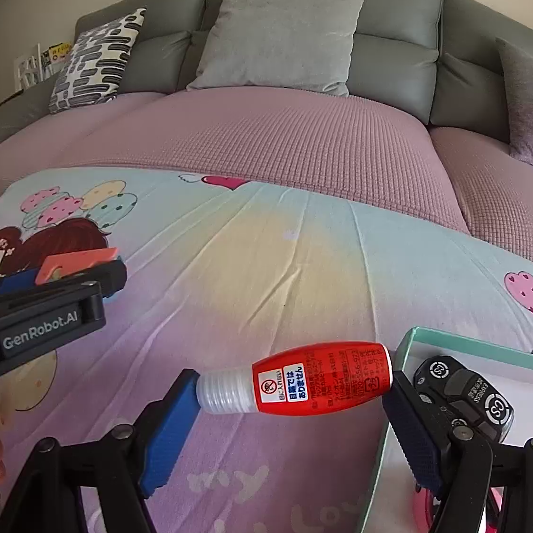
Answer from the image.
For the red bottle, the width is 2.5 cm.
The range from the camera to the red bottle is 10.2 cm.
